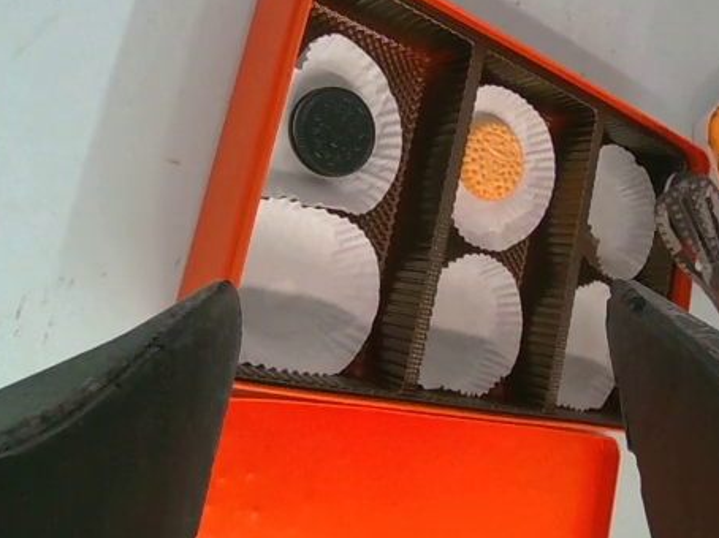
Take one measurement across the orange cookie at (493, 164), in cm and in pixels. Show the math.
Real size ≈ 4.8 cm
Edges: (487, 200), (501, 123)
Size in pixels = sqrt((501 - 487)^2 + (200 - 123)^2) = 78 px
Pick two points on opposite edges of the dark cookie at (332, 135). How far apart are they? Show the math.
Real size ≈ 4.5 cm
Edges: (332, 87), (332, 176)
Size in pixels = 176 - 87 = 89 px
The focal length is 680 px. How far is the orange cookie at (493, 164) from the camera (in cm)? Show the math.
Depth = focal length * real size / size in pixels = 680 * 4.8 / 78 = 41.8 cm
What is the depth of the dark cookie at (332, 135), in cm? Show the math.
Depth = focal length * real size / size in pixels = 680 * 4.5 / 89 = 34.4 cm
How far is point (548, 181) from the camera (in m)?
0.43
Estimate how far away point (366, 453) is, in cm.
37.2
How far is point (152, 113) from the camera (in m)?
0.31
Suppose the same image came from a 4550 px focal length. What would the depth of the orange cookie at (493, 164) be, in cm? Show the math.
Depth = focal length * real size / size in pixels = 4550 * 4.8 / 78 = 280.0 cm
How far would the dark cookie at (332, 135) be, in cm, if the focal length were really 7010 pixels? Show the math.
Depth = focal length * real size / size in pixels = 7010 * 4.5 / 89 = 354.4 cm
